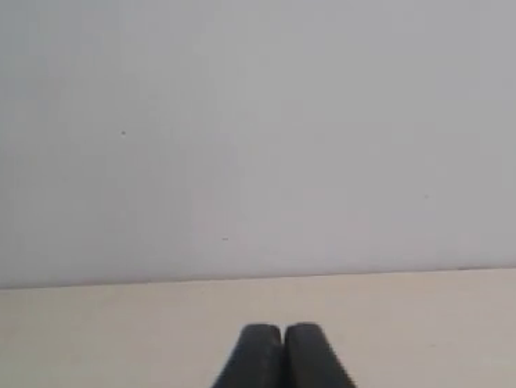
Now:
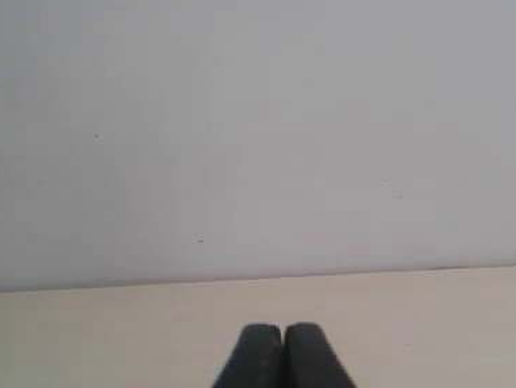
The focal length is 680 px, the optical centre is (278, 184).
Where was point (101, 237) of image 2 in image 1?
[117, 234]
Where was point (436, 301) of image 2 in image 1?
[455, 302]
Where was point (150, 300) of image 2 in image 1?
[165, 297]
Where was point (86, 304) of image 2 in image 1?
[102, 301]
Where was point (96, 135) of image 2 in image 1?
[112, 131]
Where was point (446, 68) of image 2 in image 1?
[467, 65]
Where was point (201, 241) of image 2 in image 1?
[217, 239]
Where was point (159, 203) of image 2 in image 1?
[175, 200]
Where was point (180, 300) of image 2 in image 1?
[196, 298]
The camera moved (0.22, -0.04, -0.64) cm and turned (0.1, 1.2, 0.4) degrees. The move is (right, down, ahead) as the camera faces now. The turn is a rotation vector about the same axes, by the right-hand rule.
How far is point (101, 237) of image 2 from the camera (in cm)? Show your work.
Same point in image 1: (117, 234)
Lens distortion: small
Without the rotation = (117, 234) rotated by (-0.1, -1.2, -0.4) degrees = (102, 237)
Parallax in x = 102 - 101 = 1 px, too small to triangulate
Estimated depth: about 72.8 cm
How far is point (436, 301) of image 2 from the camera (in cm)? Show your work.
Same point in image 1: (455, 302)
Lens distortion: small
Without the rotation = (455, 302) rotated by (-0.1, -1.2, -0.4) degrees = (441, 301)
Parallax in x = 441 - 436 = 5 px, too small to triangulate
Estimated depth: about 65.5 cm
